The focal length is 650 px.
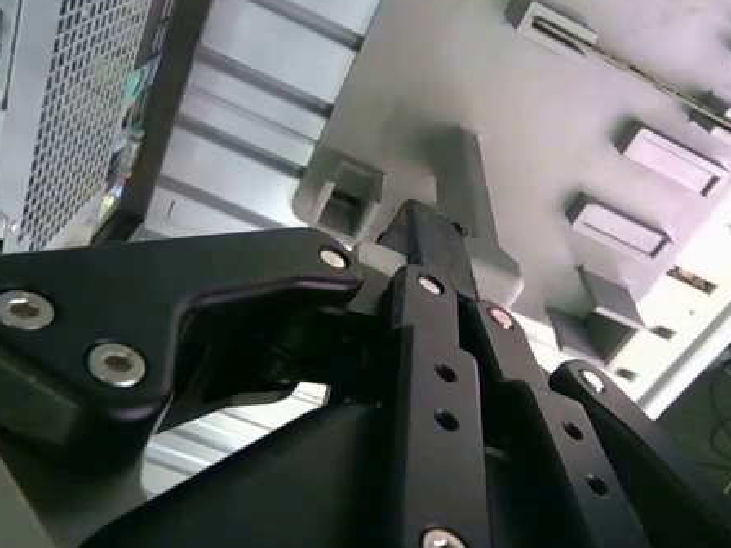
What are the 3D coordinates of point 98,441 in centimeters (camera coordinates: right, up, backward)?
(-2.9, -1.8, -7.0)

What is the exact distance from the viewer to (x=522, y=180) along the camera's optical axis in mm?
355

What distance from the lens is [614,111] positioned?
331 mm

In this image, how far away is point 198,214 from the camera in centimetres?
38.7

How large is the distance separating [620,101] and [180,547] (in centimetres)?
32.6

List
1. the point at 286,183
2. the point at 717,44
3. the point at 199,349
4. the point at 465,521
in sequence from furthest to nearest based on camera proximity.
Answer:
1. the point at 286,183
2. the point at 717,44
3. the point at 199,349
4. the point at 465,521

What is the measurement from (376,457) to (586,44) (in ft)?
0.88

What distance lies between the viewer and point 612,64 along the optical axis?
318mm

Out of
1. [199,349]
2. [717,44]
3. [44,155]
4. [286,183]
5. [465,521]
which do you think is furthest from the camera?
[286,183]

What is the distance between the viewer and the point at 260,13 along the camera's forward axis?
12.71 inches

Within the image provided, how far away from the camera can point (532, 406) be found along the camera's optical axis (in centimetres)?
9.9

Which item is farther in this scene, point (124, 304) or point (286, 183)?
point (286, 183)

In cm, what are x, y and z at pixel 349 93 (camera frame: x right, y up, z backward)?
(-0.8, 9.4, -33.7)

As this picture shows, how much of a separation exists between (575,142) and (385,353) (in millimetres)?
273

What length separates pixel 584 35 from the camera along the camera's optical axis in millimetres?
293

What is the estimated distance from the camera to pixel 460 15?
0.31 metres

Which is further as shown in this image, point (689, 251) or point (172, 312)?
point (689, 251)

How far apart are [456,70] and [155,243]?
26.1cm

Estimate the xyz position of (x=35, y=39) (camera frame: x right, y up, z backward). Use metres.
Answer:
(-0.092, 0.065, -0.181)

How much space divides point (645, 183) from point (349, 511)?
1.070 ft

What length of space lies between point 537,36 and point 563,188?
0.09 metres

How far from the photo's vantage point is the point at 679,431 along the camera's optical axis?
60.91 inches
